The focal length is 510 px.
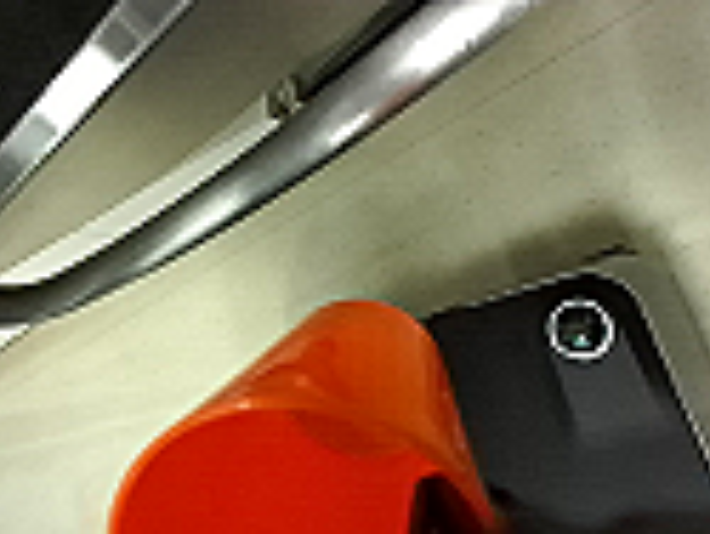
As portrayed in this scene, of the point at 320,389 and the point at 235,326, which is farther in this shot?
the point at 235,326

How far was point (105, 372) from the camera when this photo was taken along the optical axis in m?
1.391

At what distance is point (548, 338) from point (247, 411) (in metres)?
0.378

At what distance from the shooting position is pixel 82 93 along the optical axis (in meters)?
0.261

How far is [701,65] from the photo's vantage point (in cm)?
64.9

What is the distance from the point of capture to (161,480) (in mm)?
146

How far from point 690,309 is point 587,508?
35.0cm

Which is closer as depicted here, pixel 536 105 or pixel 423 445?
pixel 423 445

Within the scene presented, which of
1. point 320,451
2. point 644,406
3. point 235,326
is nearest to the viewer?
point 320,451

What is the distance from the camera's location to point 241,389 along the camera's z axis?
0.483 ft

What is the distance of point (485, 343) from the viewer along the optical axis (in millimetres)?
501

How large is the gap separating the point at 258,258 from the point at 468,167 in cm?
48.0

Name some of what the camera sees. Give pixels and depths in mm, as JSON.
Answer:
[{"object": "orange bowl", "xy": [309, 434], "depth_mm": 177}]

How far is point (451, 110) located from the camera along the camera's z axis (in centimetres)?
83.9

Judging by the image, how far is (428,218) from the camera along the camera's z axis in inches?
33.71

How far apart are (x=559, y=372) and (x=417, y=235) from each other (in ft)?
1.459

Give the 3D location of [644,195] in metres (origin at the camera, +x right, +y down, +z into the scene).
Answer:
(0.394, -0.097, 0.679)

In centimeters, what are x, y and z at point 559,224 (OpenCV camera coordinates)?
(30.1, -6.3, 74.0)
